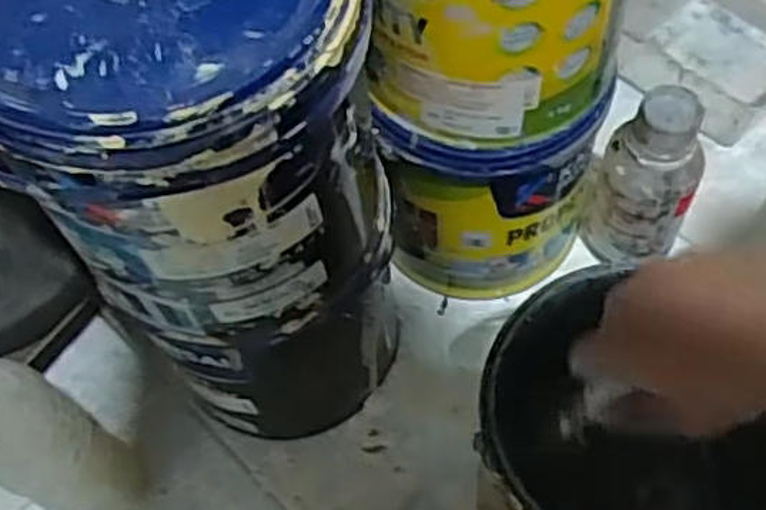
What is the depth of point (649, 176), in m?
0.66
